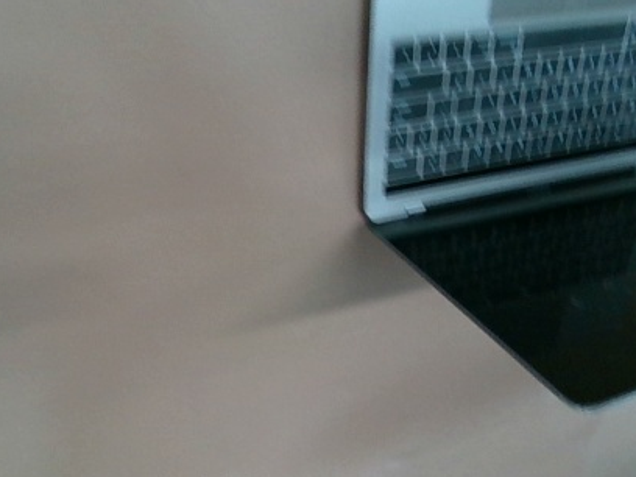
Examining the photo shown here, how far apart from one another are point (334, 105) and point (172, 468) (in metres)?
0.30

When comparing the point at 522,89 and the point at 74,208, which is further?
the point at 522,89

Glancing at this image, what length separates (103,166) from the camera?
13.68 inches

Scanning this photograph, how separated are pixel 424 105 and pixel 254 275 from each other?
16.3 cm

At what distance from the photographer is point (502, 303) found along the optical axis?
360 millimetres

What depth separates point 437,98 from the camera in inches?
16.73

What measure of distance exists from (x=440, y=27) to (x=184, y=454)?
14.23 inches

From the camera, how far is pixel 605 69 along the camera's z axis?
18.80 inches

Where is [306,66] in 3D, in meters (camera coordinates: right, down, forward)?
(-0.008, -0.104, 0.379)

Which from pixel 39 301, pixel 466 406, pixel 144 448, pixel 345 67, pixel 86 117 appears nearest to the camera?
pixel 86 117

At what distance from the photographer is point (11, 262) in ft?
1.13

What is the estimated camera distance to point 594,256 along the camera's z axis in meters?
0.41

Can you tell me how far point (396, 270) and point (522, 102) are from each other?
0.15 meters

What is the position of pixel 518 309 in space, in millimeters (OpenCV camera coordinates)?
(114, 41, 354)

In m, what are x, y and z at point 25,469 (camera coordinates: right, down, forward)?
(-0.211, 0.166, 0.405)

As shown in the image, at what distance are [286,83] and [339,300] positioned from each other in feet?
0.56

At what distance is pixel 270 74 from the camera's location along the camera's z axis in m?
0.37

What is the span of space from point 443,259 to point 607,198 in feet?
0.55

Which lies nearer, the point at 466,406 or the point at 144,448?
the point at 144,448

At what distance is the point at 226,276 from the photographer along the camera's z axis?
1.359 feet

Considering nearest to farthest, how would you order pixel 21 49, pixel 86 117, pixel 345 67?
1. pixel 21 49
2. pixel 86 117
3. pixel 345 67

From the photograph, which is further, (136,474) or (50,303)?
(136,474)

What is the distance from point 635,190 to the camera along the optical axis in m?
0.50
